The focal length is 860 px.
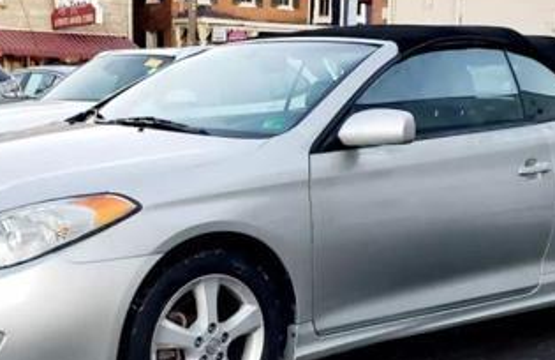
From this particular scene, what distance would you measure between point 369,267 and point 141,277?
1.01 metres

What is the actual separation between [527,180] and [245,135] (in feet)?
4.68

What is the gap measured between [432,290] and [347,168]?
2.33 ft

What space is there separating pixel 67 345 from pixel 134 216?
1.57ft

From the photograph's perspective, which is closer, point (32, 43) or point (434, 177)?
point (434, 177)

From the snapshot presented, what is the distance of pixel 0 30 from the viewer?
1107 inches

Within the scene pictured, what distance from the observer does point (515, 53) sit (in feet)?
14.3

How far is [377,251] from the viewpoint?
3.54m

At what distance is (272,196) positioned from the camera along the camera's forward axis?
325 centimetres

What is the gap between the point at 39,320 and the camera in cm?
281

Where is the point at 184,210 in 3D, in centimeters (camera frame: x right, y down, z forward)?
(-33, 11, 304)

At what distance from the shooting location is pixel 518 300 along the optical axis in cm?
412

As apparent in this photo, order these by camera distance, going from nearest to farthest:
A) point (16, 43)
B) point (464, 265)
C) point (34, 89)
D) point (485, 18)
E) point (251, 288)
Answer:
point (251, 288) → point (464, 265) → point (34, 89) → point (485, 18) → point (16, 43)

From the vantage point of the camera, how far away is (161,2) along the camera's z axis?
117ft

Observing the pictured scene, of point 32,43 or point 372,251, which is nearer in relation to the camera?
point 372,251

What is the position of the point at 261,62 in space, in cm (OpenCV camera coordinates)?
(-8, -58, 422)

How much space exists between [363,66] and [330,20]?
37200 mm

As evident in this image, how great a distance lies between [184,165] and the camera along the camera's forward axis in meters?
3.18

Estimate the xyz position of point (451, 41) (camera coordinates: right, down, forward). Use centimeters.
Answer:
(83, -66, 408)

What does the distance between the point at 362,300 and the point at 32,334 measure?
1.35m

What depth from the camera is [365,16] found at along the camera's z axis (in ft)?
124

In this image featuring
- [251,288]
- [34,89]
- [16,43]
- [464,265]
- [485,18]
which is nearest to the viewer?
[251,288]

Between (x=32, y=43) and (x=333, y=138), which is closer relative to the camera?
(x=333, y=138)
